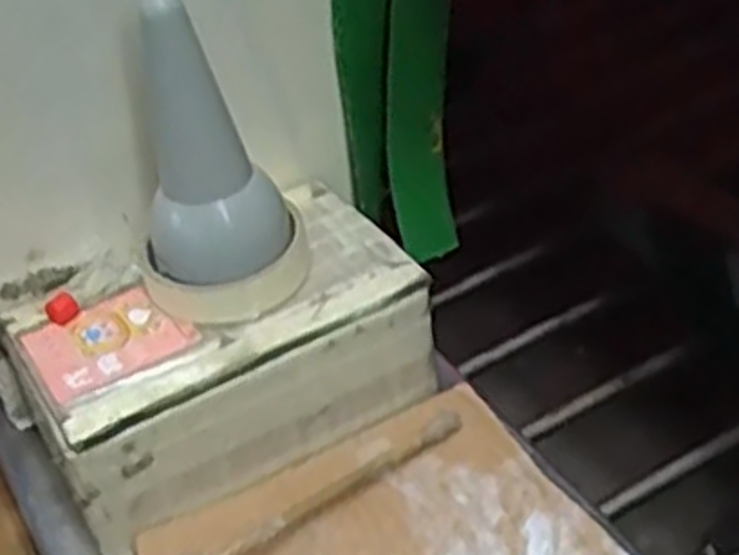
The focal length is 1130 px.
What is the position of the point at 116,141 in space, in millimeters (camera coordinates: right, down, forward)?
(-130, -70, 575)

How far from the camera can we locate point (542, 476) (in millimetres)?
554

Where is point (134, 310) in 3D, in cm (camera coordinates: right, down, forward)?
(-11.7, 1.6, 55.8)

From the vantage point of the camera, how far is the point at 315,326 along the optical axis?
0.54 meters

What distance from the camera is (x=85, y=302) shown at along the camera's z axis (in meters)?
0.56

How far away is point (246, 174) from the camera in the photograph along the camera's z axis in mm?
544

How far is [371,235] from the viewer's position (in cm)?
59.7

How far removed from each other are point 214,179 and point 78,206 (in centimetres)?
8.8

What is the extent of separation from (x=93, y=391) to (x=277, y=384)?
0.09 metres

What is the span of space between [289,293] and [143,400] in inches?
3.55

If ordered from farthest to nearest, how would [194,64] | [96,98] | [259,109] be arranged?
[259,109]
[96,98]
[194,64]

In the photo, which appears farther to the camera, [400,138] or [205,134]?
[400,138]

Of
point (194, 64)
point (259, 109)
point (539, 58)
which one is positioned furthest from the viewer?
point (539, 58)

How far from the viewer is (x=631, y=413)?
79.9 cm

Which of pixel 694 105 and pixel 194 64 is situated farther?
pixel 694 105

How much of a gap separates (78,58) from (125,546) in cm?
23.8

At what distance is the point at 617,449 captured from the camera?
809 millimetres

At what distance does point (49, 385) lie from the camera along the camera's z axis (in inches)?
20.63

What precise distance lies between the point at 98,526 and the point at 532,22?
48.9cm

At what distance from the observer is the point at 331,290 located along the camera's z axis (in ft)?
1.83

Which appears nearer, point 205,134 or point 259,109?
point 205,134

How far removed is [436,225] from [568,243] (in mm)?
142

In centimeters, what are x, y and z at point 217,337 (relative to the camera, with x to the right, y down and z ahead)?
(-7.3, 2.9, 53.9)
